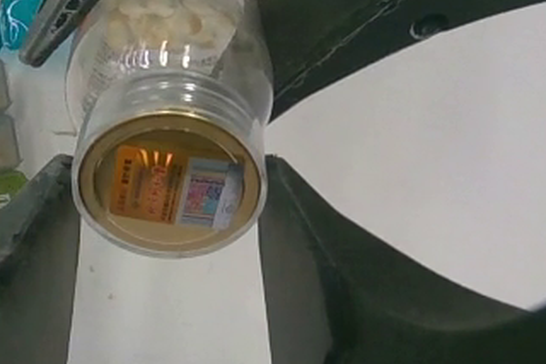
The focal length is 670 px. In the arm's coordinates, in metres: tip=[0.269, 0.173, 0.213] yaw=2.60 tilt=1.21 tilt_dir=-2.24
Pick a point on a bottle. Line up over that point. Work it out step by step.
Bottle: at (169, 91)
Where the gripper would land: (171, 174)
Offset right in the picture ≈ -0.009 m
Offset up in the picture ≈ 0.011 m
Picture right, in the arm's axes = (cos(yaw), sin(yaw)) = (cos(2.60), sin(2.60)) = (-0.857, 0.516)
Picture up, in the arm's axes = (-sin(yaw), cos(yaw)) = (-0.516, -0.857)
Move = offset right × picture right + offset up × picture up = -0.009 × (-0.857, 0.516) + 0.011 × (-0.516, -0.857) = (0.002, -0.014) m
Target = tip + move = (0.269, 0.173) + (0.002, -0.014) = (0.271, 0.159) m
Length of the move = √(0.002² + (-0.014)²) = 0.014 m
Lined up before the move (within 0.02 m)? 0.014 < 0.02, so yes
